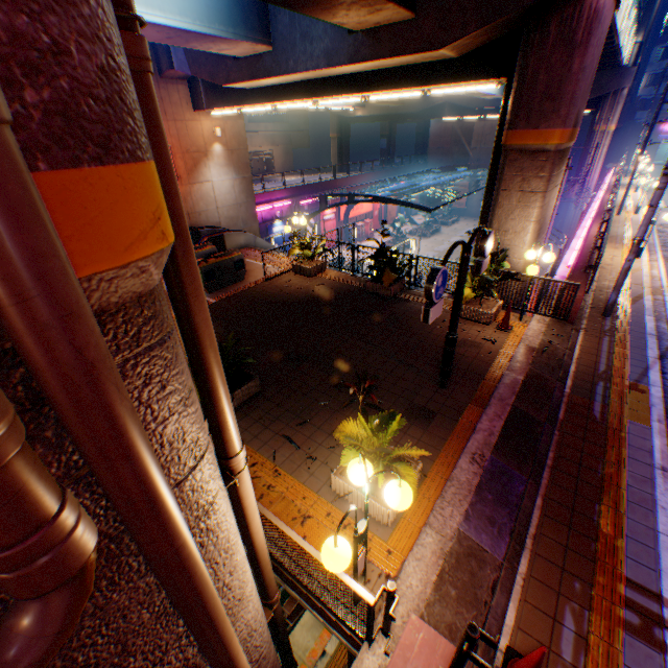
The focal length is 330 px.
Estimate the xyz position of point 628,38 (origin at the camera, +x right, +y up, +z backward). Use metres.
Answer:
(21.46, 21.54, -24.31)

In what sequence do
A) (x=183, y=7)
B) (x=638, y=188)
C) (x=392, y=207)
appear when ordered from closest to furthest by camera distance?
(x=183, y=7) → (x=638, y=188) → (x=392, y=207)

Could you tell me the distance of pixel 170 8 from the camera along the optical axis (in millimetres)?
9094

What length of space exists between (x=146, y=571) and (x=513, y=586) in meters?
4.73

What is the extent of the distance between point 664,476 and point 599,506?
1.53 meters

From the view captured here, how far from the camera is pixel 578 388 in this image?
766 cm

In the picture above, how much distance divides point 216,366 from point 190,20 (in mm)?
12161

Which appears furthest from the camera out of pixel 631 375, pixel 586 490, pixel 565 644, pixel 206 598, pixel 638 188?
pixel 638 188

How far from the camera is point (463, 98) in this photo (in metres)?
35.5

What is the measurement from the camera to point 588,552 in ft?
15.5

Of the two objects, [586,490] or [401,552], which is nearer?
[401,552]

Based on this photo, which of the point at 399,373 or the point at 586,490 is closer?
the point at 586,490

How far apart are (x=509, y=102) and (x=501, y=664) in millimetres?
11613

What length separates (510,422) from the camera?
21.6 ft

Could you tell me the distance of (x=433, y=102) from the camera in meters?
37.4

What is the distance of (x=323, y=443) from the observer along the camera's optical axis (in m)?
6.30

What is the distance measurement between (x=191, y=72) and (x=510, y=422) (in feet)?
59.8

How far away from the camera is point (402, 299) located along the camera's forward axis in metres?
11.6

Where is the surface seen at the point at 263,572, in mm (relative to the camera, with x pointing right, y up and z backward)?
(-777, -2629, -3682)

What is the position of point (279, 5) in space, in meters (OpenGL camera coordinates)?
(-1.31, 7.82, -7.96)

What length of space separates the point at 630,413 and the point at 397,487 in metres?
6.68

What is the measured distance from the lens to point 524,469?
5801mm

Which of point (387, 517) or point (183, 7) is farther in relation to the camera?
point (183, 7)
